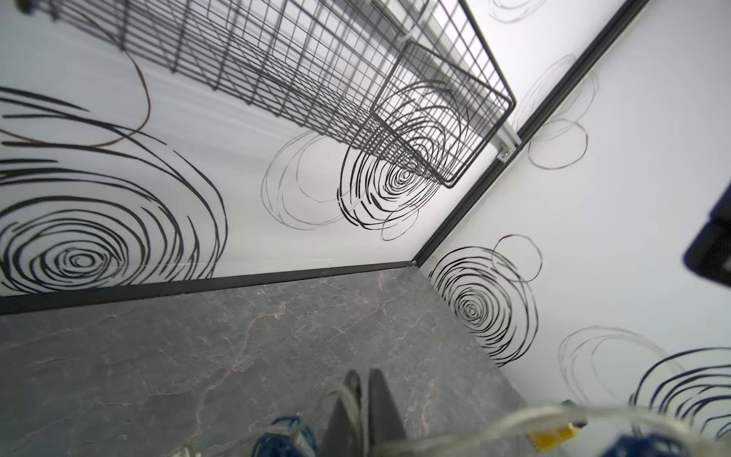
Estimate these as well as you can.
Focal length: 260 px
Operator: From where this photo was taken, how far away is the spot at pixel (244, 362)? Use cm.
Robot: about 33.1 cm
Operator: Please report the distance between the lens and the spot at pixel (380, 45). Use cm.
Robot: about 30.6 cm
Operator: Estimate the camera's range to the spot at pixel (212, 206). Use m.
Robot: about 0.350 m
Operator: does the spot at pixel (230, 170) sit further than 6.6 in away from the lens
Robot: yes
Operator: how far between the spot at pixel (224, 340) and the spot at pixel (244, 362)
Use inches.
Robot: about 1.5 in
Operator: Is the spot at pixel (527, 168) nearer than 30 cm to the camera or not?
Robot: no
